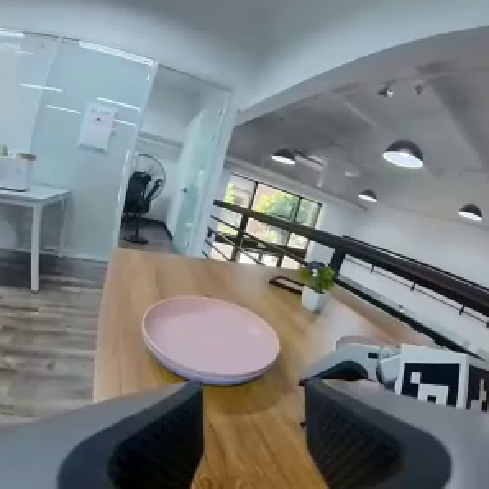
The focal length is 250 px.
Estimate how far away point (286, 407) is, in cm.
34.6
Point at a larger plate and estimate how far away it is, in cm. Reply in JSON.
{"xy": [212, 338], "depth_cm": 46.0}
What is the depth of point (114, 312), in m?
0.457
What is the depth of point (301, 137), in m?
5.437
